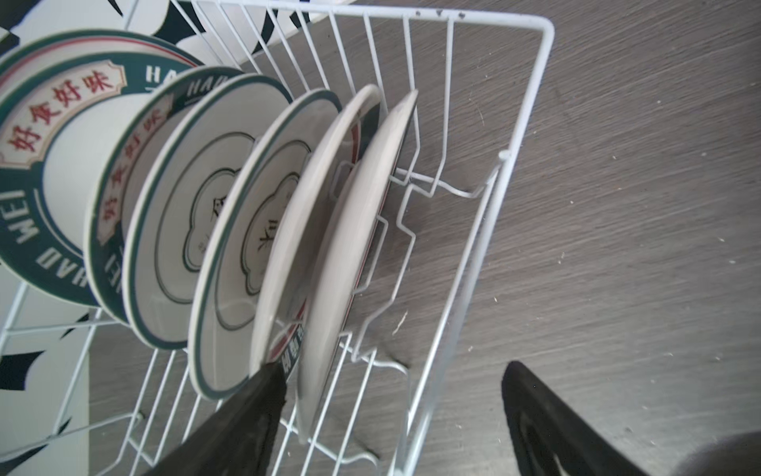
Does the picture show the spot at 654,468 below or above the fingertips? Below.
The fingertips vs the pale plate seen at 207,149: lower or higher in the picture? Lower.
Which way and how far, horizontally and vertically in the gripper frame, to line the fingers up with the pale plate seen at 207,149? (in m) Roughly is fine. Left by 0.08 m, up by 0.06 m.
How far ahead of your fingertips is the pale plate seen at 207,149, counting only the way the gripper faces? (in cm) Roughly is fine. About 6 cm.
